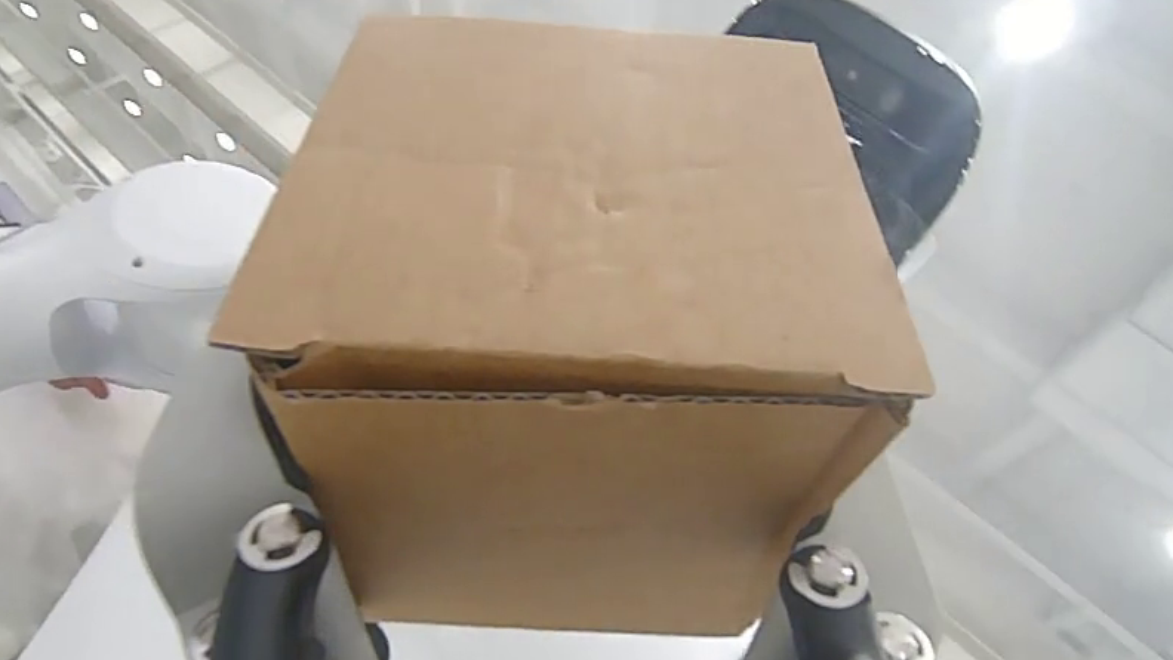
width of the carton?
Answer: 8.2 centimeters.
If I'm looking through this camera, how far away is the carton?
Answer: 8.9 centimeters.
